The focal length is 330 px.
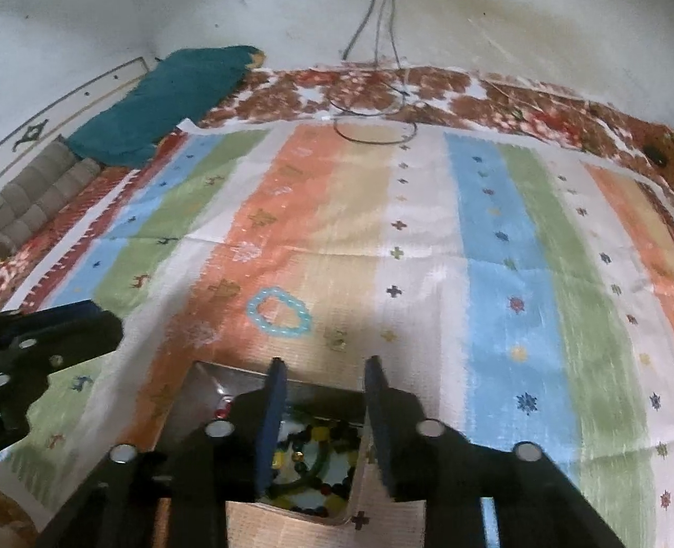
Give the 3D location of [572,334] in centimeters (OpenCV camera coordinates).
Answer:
(25.9, 6.3, 28.3)

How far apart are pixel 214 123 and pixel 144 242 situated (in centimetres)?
47.7

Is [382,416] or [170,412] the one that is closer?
[382,416]

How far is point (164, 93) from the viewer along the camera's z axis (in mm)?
716

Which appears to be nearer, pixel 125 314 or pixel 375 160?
pixel 125 314

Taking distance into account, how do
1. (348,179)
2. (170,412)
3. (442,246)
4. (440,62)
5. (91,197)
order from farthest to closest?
(440,62), (91,197), (348,179), (442,246), (170,412)

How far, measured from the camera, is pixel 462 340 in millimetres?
293

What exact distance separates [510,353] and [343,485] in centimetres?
19.8

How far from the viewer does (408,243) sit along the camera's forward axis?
392mm

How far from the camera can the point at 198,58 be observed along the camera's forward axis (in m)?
0.821

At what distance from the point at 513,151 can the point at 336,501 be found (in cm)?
67.6

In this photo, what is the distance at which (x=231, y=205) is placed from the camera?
0.475 metres

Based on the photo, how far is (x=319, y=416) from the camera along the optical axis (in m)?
0.244

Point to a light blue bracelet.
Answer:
(277, 311)

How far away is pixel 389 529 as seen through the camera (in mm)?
181

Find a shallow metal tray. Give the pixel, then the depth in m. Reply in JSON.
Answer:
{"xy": [205, 375], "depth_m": 0.235}

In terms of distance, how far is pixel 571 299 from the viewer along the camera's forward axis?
12.34 inches

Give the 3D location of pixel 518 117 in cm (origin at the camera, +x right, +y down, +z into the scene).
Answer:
(46.5, -40.6, 67.1)

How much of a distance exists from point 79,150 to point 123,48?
52.1 centimetres
